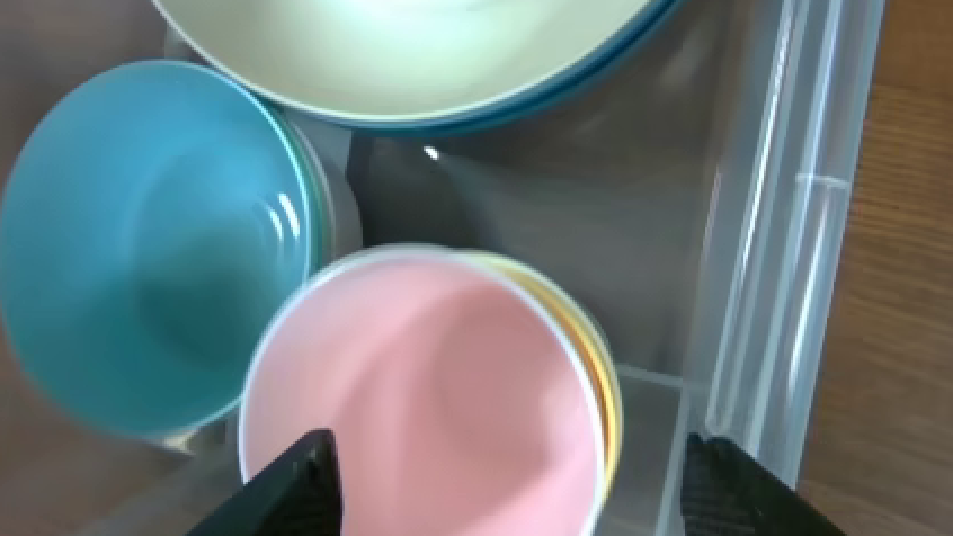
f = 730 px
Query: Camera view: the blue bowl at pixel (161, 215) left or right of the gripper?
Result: left
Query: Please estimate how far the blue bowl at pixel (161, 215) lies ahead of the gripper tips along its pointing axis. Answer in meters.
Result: 0.173
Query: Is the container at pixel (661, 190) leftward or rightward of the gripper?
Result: right
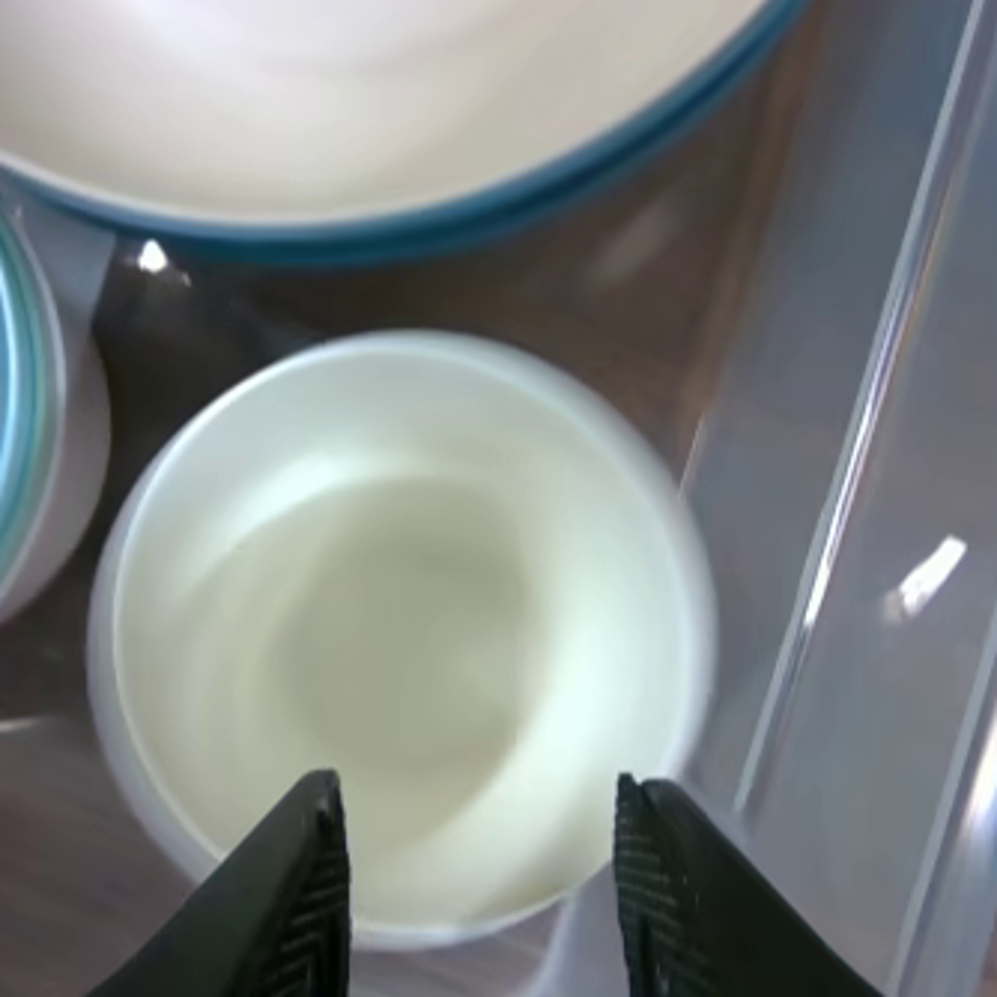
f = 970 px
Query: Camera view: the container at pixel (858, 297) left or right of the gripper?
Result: right
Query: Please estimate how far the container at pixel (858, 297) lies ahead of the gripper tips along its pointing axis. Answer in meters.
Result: 0.145
